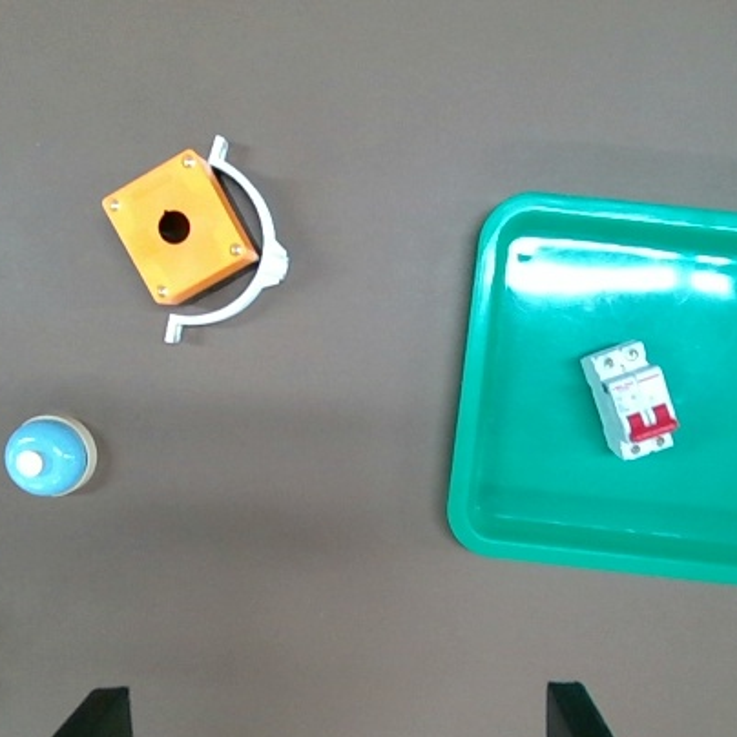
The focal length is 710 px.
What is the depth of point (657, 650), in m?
0.558
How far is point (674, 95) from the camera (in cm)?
49.3
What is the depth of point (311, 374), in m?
0.537
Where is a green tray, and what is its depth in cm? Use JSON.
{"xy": [491, 365], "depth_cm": 52.2}
